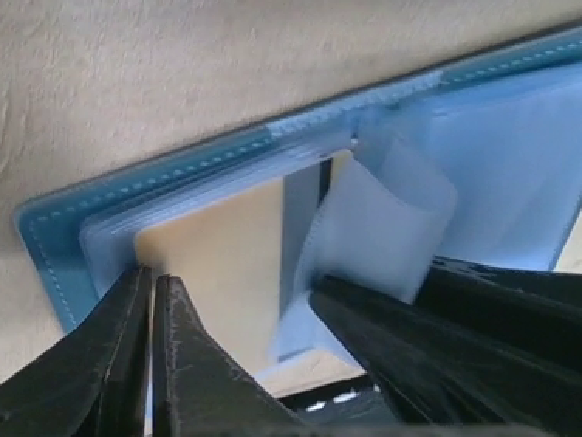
spatial distance the spot at (67, 191) to the tan credit card @ (225, 265) (metres) ... 0.053
est. distance the spot at (166, 385) to the spot at (132, 368) (metres) ... 0.019
3D distance between the spot at (319, 185) and the spot at (65, 425) (metres) ... 0.110
Euclidean distance the spot at (530, 22) to the spot at (565, 234) (metres) ... 0.076
the tan credit card @ (225, 265) observed depth (metres) ... 0.174
